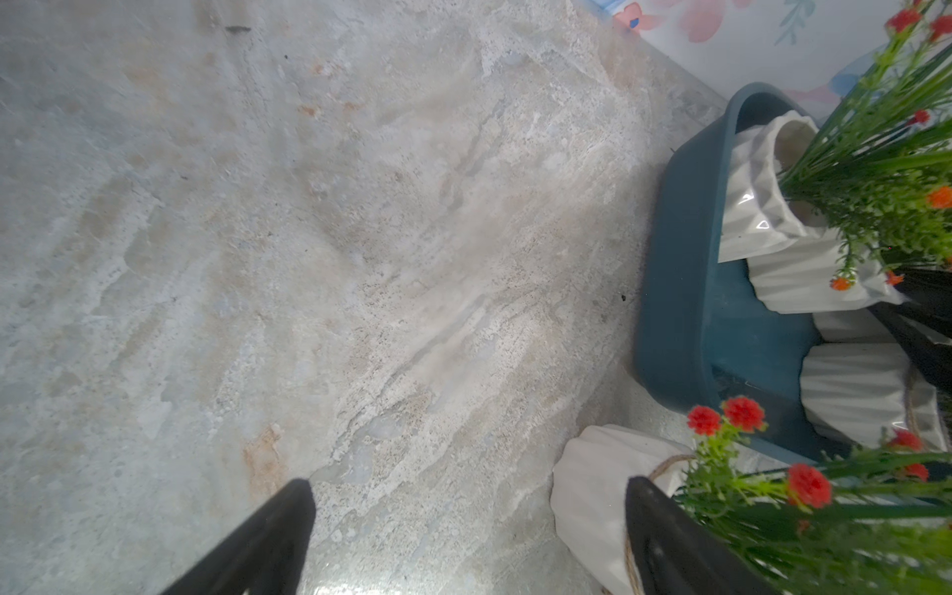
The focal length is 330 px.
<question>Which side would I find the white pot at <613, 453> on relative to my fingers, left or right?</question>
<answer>right</answer>
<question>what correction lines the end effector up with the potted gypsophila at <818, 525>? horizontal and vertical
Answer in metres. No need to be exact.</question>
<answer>0.13 to the right; 0.03 down</answer>
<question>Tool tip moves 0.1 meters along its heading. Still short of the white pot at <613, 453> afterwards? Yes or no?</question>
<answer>no</answer>
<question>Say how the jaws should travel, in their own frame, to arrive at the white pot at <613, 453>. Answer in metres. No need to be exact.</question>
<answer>0.09 to the right; 0.08 down; 0.08 forward</answer>
